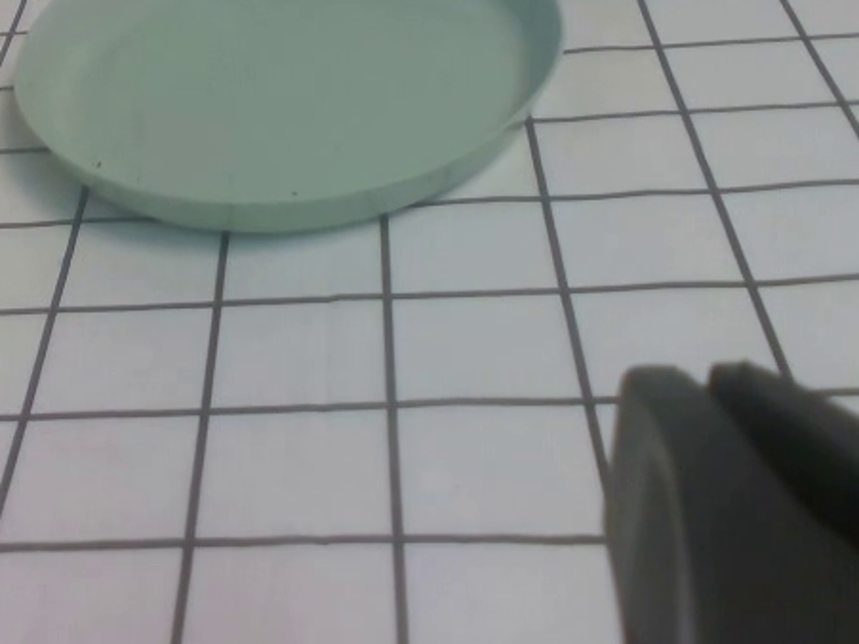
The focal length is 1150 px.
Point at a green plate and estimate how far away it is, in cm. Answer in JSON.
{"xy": [288, 67], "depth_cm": 42.5}
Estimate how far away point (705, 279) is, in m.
0.327
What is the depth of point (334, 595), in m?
0.261
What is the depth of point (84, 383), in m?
0.318
